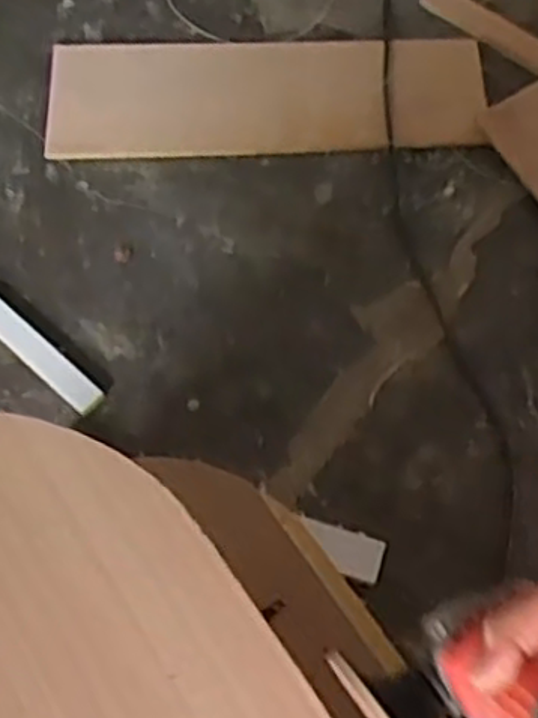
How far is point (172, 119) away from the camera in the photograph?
149.8 centimetres

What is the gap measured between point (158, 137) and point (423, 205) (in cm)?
42.0

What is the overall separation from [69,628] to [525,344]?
3.185ft

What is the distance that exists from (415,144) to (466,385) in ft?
1.34

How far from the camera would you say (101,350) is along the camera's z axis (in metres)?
1.36

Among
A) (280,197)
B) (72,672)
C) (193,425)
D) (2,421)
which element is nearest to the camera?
(72,672)

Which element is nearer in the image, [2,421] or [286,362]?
[2,421]

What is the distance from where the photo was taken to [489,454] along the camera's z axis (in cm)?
129.6

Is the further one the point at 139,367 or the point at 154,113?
the point at 154,113

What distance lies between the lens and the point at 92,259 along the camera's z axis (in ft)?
4.71

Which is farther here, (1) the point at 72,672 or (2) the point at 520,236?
(2) the point at 520,236

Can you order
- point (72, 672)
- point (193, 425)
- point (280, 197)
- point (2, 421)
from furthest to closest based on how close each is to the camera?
point (280, 197) → point (193, 425) → point (2, 421) → point (72, 672)

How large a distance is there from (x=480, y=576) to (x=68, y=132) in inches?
35.22

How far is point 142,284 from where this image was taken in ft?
4.62

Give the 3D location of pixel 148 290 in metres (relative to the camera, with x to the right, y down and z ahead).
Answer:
(-0.171, -0.098, 1.400)

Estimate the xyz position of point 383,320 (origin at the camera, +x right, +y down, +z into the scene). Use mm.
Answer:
(165, -55, 1372)

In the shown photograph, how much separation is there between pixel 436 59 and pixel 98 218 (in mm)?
595

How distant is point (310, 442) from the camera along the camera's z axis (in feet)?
4.28

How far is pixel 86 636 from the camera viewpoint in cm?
54.0

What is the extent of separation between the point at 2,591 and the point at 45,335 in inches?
33.88

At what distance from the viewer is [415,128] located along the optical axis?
1.50 m

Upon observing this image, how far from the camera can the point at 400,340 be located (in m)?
1.36

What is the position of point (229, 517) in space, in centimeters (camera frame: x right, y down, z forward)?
(-3.3, 13.3, 82.5)
